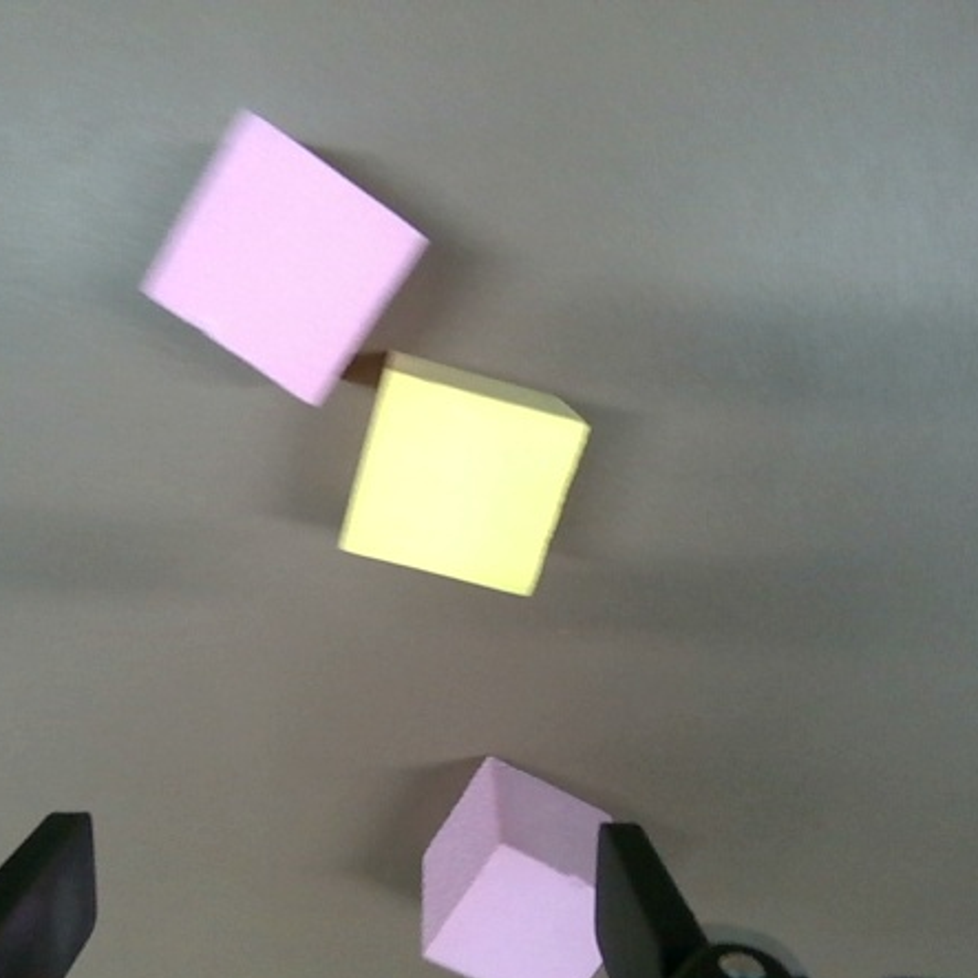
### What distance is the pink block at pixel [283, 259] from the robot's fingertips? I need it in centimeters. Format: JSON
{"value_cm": 16.5}

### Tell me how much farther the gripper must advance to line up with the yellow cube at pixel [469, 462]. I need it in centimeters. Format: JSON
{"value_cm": 10.9}

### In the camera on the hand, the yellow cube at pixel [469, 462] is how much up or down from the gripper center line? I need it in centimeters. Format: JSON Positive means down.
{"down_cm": -7.7}

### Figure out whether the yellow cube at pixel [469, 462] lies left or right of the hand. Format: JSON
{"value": "right"}

